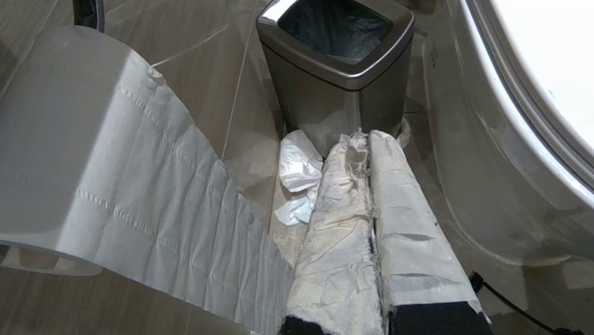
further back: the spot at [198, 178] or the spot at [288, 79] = spot at [288, 79]
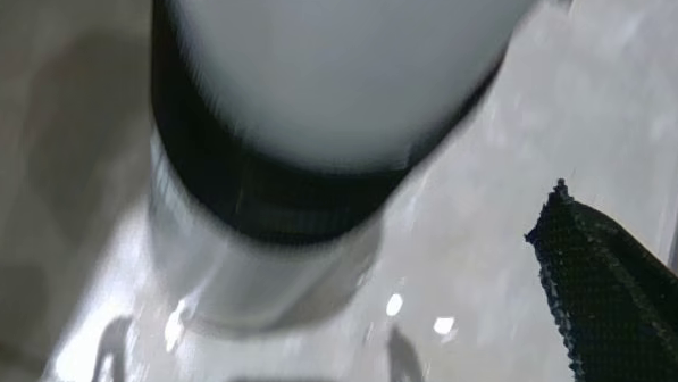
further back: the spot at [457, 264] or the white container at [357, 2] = spot at [457, 264]
